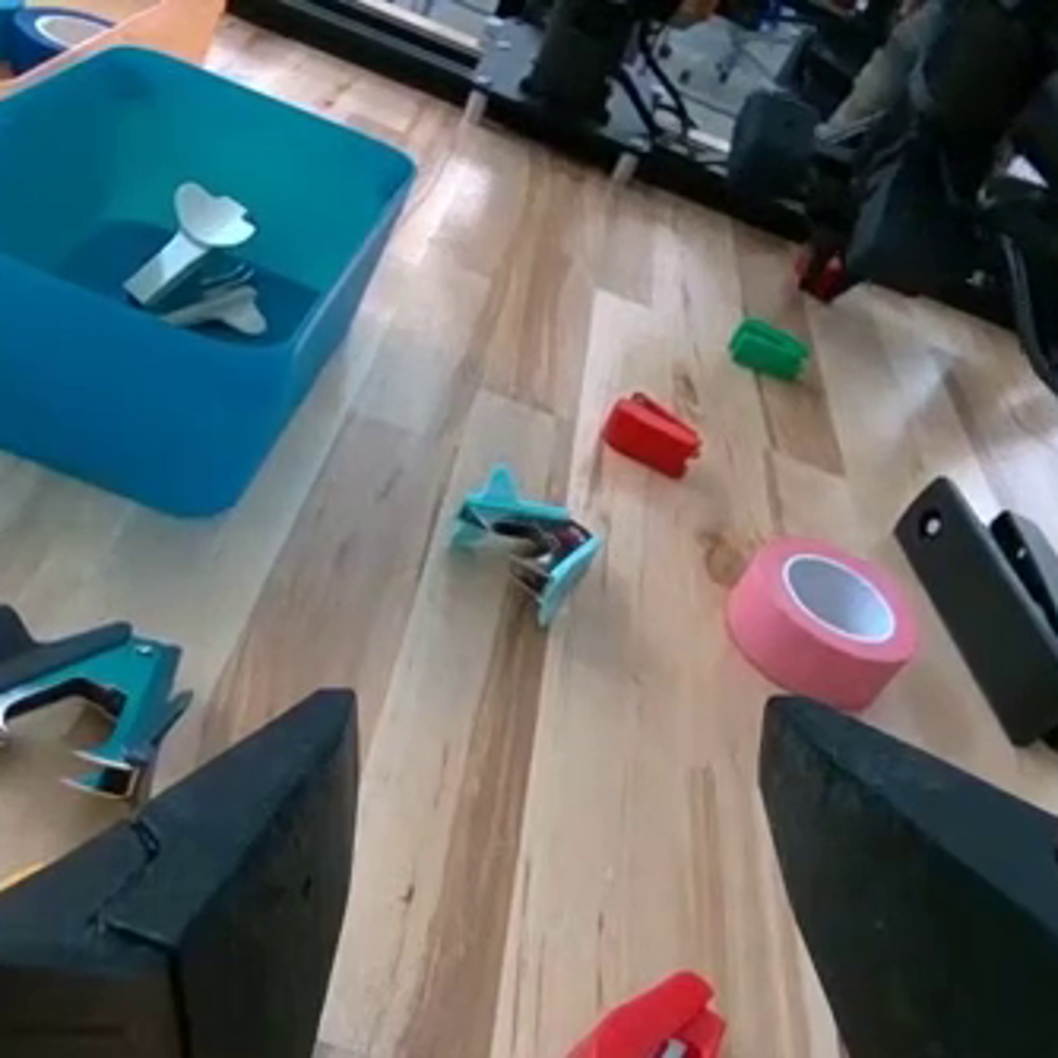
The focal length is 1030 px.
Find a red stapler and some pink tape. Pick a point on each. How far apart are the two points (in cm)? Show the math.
Red stapler: pixel (650, 438), depth: about 42.1 cm
Pink tape: pixel (822, 622), depth: about 34.3 cm
Gap across the image: about 8.4 cm
Depth gap = 42.1 - 34.3 = 7.8 cm
Total distance = sqrt(gap across the image^2 + depth gap^2) = sqrt(8.4^2 + 7.8^2) = 11.5 cm
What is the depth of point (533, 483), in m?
0.392
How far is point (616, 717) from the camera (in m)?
0.313
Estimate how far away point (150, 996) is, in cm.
5.6
